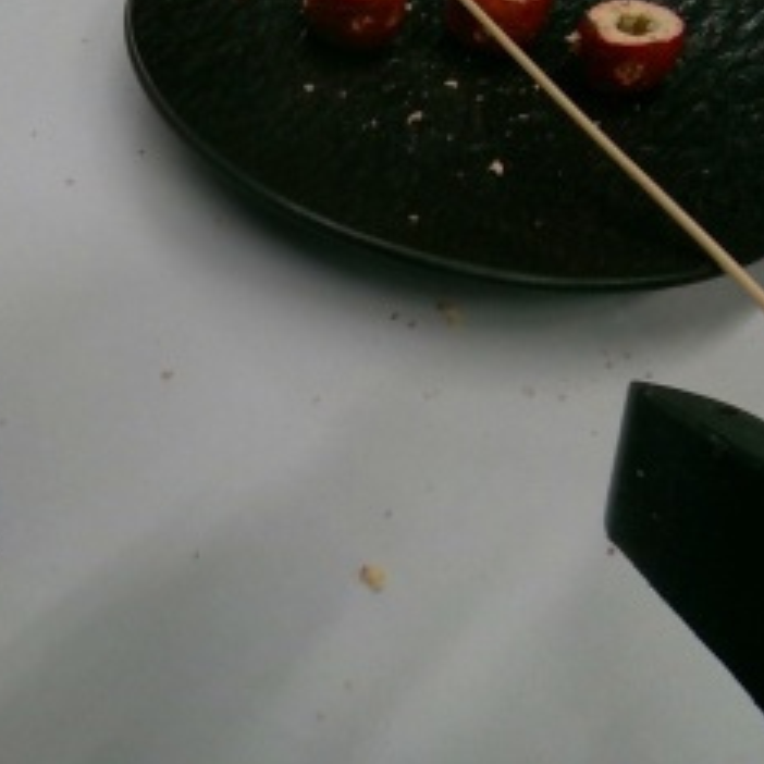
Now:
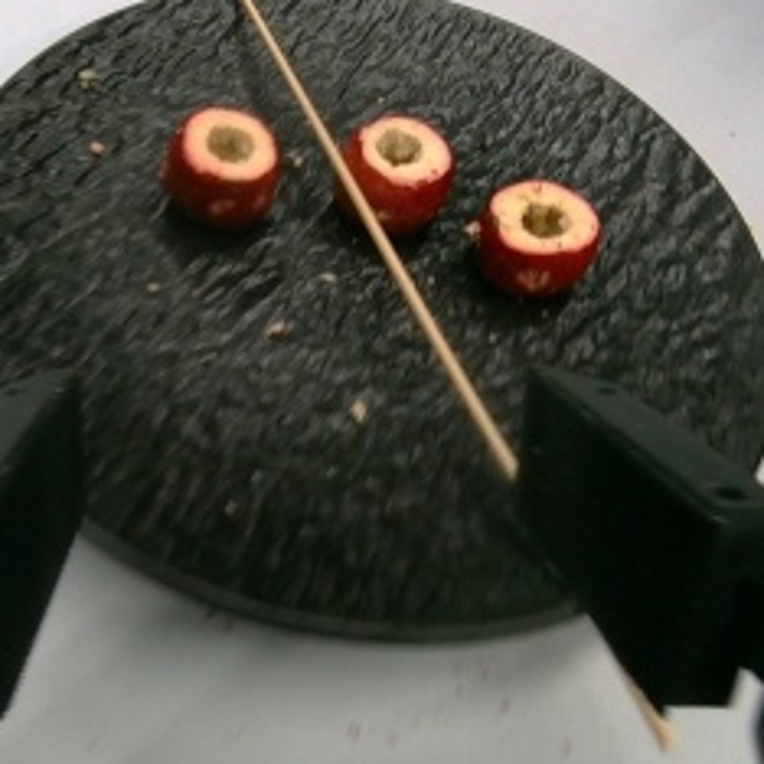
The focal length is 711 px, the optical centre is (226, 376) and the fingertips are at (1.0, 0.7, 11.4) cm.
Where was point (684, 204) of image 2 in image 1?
[746, 23]
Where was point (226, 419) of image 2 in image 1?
[389, 171]
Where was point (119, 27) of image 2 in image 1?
out of view
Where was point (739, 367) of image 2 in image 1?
out of view
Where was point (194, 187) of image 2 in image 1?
[339, 5]
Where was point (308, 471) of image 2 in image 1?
[465, 204]
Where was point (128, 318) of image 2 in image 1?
[293, 105]
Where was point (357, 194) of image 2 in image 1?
[476, 9]
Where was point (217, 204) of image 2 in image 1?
[357, 21]
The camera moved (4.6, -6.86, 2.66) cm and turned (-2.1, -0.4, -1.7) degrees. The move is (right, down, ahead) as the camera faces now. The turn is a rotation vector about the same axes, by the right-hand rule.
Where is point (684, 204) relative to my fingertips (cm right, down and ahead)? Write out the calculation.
Same point in image 1: (746, 23)
Lens distortion: small
Corrected for the turn = (746, 23) rotated by (2.1, 0.4, 1.7) degrees = (775, 4)
Disparity in y = 4 - 204 = -200 px
Pixels from centre = 4 - 376 = -372 px
Depth = (focal length · move down - pixels from centre · move ahead) / disparity = (711 · (-6.86) - (-372) · 2.66) / (-200) = (-4877.46 - (-989.52)) / (-200) = -3887.94 / (-200) = 19.4 cm
Right of the camera = (x - centre x) · depth / focal length = (684 - 226) · 19.4 / 711 = 12.5 cm
Down from the camera = (y - centre y) · depth / focal length = (204 - 376) · 19.4 / 711 = -4.7 cm
Offset = (right, down, depth) - fingertips = (12.5, -4.7, 19.4) - (1.0, 0.7, 11.4) = (11.5, -5.4, 8.0) cm
Between the fingers? no
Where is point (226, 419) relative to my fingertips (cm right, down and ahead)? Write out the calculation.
Same point in image 1: (389, 171)
Lens distortion: small
Corrected for the turn = (389, 171) rotated by (2.1, 0.4, 1.7) degrees = (403, 147)
Disparity in y = 147 - 419 = -272 px
Pixels from centre = 147 - 376 = -229 px
Depth = (focal length · move down - pixels from centre · move ahead) / disparity = (711 · (-6.86) - (-229) · 2.66) / (-272) = (-4877.46 - (-609.14)) / (-272) = -4268.32 / (-272) = 15.7 cm
Right of the camera = (x - centre x) · depth / focal length = (226 - 226) · 15.7 / 711 = 0.0 cm
Down from the camera = (y - centre y) · depth / focal length = (419 - 376) · 15.7 / 711 = 0.9 cm
Offset = (right, down, depth) - fingertips = (0.0, 0.9, 15.7) - (1.0, 0.7, 11.4) = (-1.0, 0.2, 4.3) cm
Between the fingers? no
